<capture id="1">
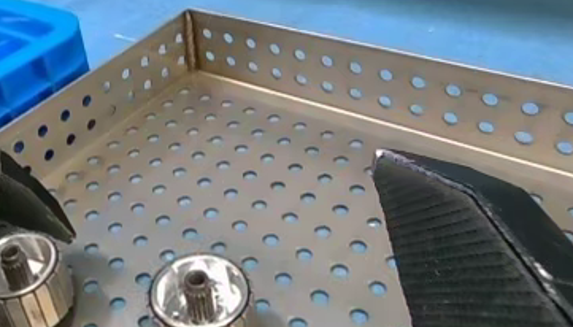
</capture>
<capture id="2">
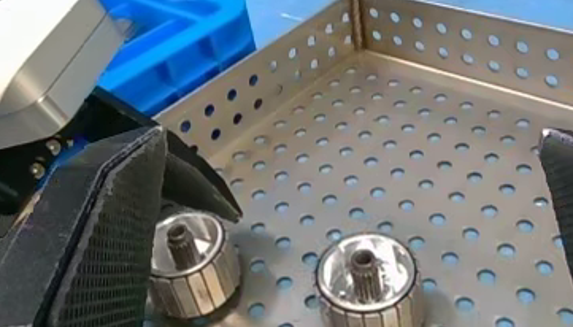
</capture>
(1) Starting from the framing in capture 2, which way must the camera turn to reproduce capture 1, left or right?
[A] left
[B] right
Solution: [B]
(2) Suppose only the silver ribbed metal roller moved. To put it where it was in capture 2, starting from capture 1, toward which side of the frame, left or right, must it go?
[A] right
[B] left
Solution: [A]
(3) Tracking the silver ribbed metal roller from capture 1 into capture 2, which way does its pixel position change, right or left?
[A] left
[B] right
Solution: [B]
